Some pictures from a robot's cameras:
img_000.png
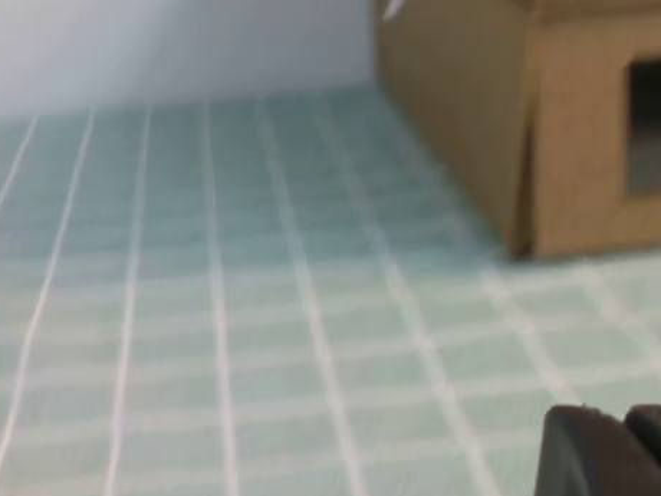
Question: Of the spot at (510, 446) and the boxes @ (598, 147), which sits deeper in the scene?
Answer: the boxes @ (598, 147)

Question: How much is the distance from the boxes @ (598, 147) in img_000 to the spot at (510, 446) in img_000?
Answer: roughly 172 millimetres

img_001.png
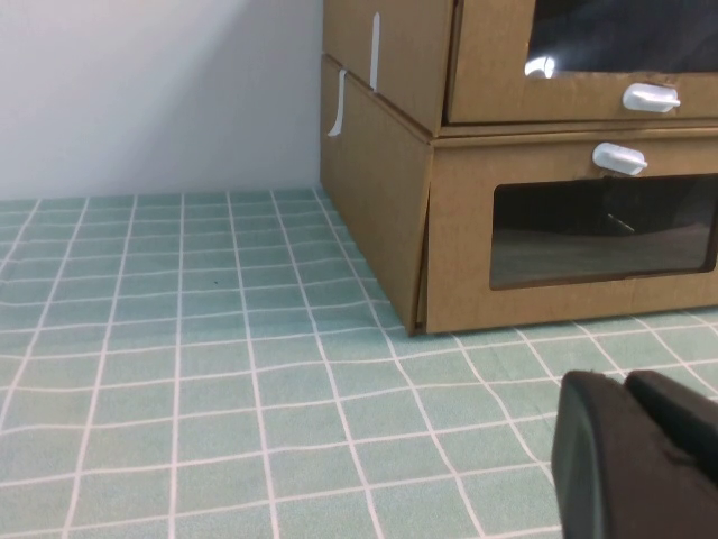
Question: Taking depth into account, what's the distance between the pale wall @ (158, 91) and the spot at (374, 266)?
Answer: roughly 296 millimetres

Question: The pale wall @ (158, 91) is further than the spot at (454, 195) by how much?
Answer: roughly 237 millimetres

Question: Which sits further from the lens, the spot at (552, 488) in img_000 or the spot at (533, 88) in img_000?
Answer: the spot at (533, 88) in img_000

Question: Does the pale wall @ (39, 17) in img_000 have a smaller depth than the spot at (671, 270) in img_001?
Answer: no

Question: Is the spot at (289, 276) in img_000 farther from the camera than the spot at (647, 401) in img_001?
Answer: yes

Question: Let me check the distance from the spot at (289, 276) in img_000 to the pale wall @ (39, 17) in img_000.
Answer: roughly 355 millimetres

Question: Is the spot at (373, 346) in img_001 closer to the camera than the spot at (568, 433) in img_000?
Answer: no

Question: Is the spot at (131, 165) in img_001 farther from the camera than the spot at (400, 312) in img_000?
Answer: yes

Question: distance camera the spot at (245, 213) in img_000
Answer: roughly 523 millimetres

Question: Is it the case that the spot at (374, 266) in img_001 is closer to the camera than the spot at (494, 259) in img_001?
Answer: no

